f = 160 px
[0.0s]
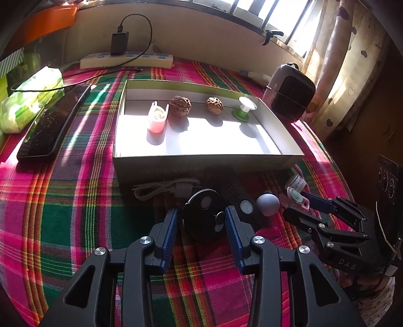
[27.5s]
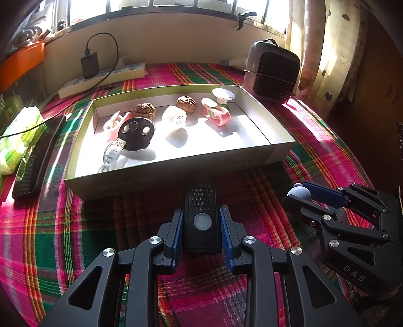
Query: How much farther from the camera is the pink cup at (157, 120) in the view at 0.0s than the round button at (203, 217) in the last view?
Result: 0.056 m
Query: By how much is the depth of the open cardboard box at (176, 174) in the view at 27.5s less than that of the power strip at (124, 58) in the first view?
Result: 0.139 m
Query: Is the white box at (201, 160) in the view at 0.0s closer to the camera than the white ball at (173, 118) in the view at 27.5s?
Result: Yes
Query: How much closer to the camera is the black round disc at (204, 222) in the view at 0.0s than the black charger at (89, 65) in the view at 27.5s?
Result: 0.137 m
